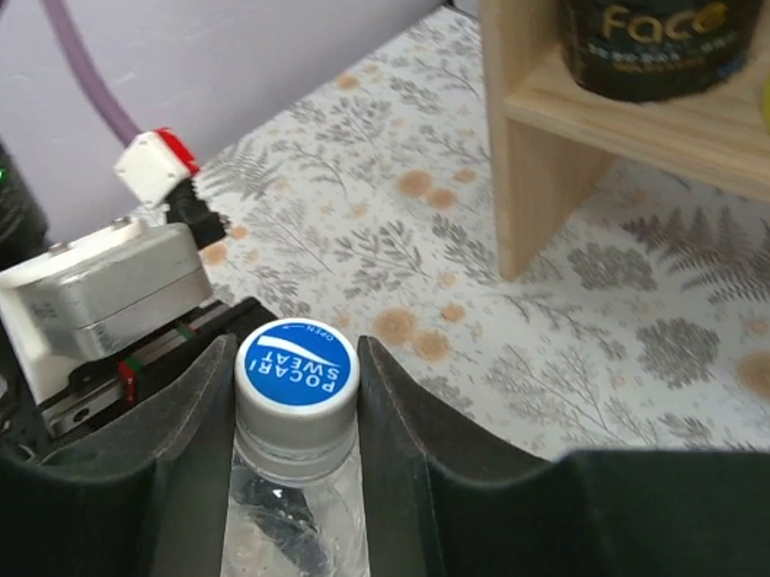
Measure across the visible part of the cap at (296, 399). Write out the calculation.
Real size ≈ 4.0 cm
Opposite edges: (296, 319), (296, 481)
Apparent size = 481 − 319 = 162 px
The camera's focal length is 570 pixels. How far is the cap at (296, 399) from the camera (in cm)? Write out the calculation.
Depth = focal length × real size / apparent size = 570 × 4.0 / 162 = 14.1 cm
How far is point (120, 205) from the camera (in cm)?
78.6
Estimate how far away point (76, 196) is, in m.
0.745
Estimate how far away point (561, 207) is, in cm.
52.6
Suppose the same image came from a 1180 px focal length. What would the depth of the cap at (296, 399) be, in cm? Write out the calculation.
Depth = focal length × real size / apparent size = 1180 × 4.0 / 162 = 29.1 cm
